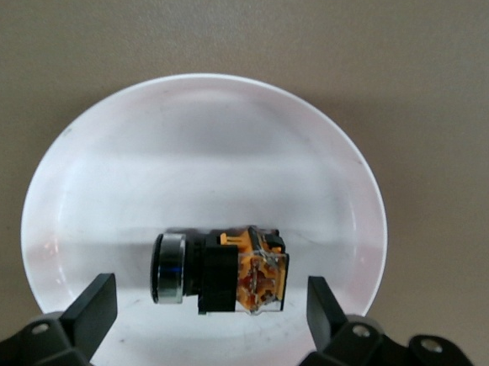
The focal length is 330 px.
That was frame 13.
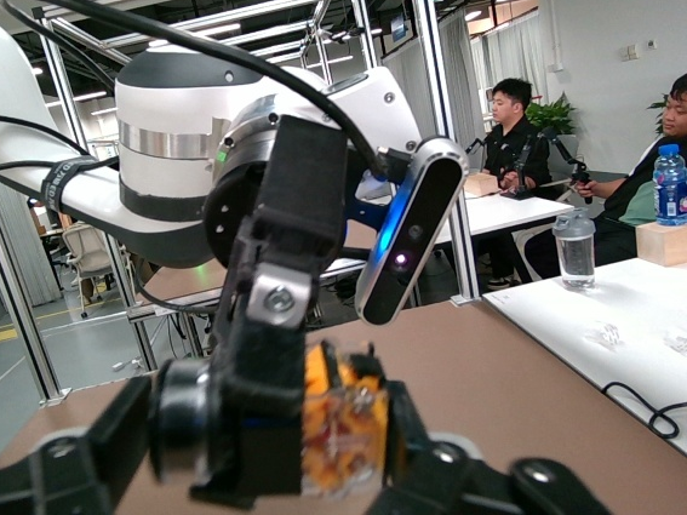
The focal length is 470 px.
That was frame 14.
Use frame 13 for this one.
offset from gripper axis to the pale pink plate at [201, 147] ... 0.7 centimeters to the left; 6.8 centimeters up.
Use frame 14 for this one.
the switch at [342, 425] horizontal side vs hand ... Right.
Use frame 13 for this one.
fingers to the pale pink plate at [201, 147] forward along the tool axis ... 1.3 centimeters.
